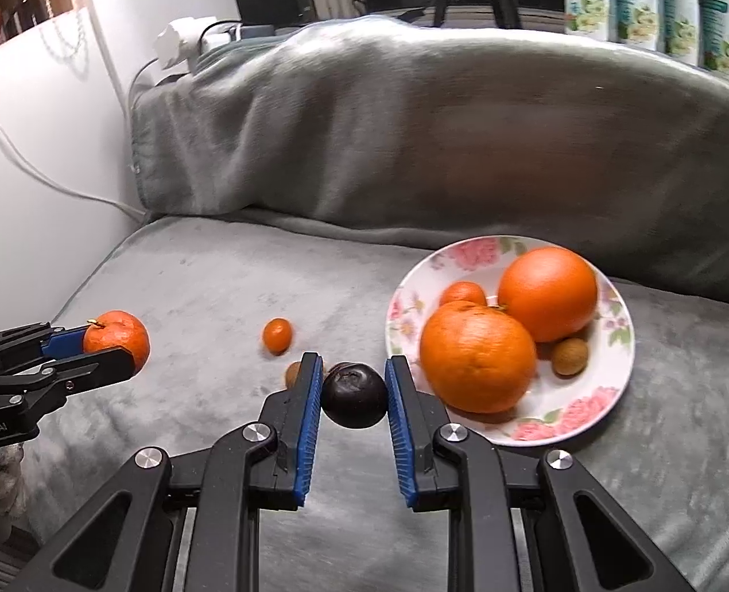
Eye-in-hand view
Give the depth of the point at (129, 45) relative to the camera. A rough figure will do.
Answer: 35 cm
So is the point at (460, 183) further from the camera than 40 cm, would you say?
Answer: No
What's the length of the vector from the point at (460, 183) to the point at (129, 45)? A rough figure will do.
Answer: 53 cm
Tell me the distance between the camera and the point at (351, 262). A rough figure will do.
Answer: 33 cm
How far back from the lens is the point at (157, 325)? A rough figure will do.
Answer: 32 cm
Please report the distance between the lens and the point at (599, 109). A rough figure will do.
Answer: 18 cm
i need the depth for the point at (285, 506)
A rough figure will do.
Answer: 7 cm
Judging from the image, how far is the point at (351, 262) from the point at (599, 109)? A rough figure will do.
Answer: 25 cm
